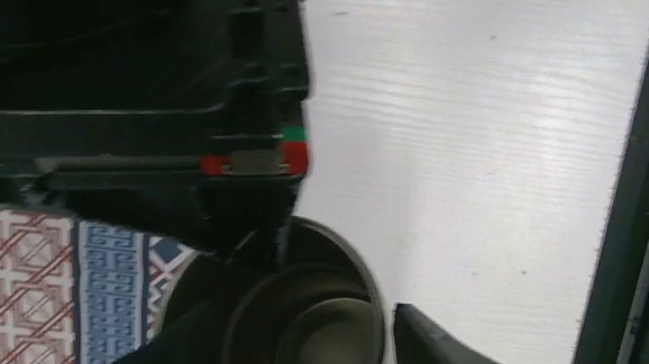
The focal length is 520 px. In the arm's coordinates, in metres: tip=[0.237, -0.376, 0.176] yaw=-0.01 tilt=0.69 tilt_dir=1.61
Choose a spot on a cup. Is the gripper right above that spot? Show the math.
Cup: at (302, 359)
Going straight down, the gripper lands at: (313, 276)
Gap right in the image ≈ -0.005 m
Gap up in the image ≈ -0.034 m
Image right, in the arm's axes = (cos(yaw), sin(yaw)) = (cos(-0.01), sin(-0.01)) = (1.000, -0.010)
Image up, in the arm's axes = (-sin(yaw), cos(yaw)) = (0.010, 1.000)
Move = gap right × image right + gap up × image up = -0.005 × (1.000, -0.010) + (-0.034) × (0.010, 1.000) = (-0.005, -0.034) m
Target = tip + move = (0.237, -0.376) + (-0.005, -0.034) = (0.232, -0.410) m
Length of the move = √((-0.005)² + (-0.034)²) = 0.034 m
Lined up (within 0.02 m)? 0.034 ≥ 0.02, so no
